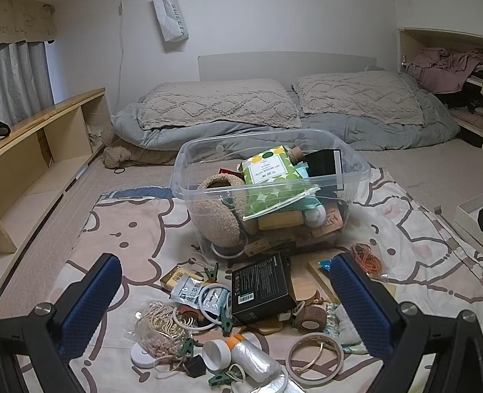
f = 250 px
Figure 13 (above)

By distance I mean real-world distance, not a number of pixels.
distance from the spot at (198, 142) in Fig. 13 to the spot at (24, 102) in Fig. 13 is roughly 88 cm
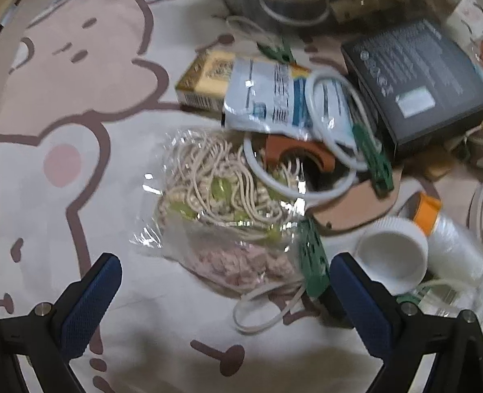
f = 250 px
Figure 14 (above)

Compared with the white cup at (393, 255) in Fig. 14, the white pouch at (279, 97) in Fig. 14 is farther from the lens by 4 cm.
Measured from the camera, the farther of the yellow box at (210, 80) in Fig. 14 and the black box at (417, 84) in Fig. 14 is the yellow box.
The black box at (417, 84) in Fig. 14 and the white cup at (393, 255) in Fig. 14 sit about 11 cm from each other.
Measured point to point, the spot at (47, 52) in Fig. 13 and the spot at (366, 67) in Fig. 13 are 182 cm apart.
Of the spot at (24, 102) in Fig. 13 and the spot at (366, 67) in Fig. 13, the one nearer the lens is the spot at (24, 102) in Fig. 13.
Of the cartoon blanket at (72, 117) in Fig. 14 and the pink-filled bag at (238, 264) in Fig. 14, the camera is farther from the cartoon blanket.
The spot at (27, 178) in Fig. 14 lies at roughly 16 cm from the camera.
